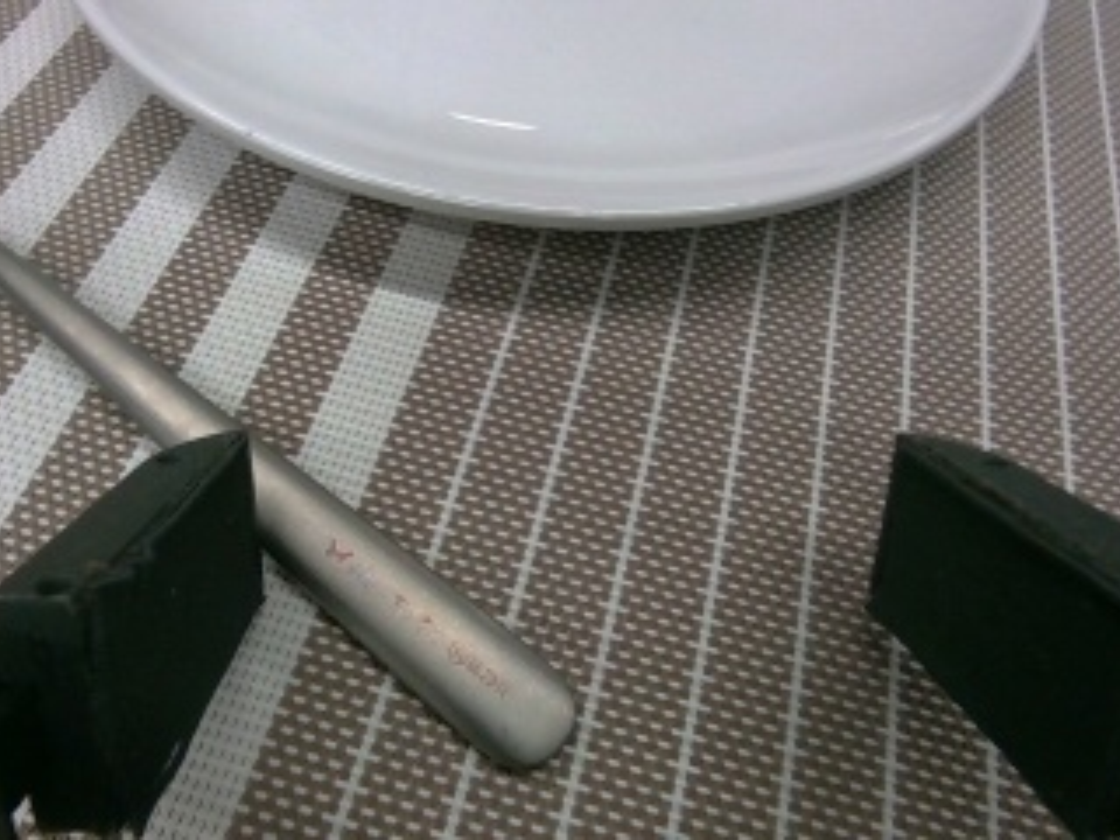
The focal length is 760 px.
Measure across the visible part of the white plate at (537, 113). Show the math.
True size ~ 12.7 cm
Edges: (190, 113), (978, 113)
Size in the image = 978 - 190 = 788 px
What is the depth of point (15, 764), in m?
0.059
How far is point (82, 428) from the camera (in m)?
0.111
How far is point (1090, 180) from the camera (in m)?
0.147
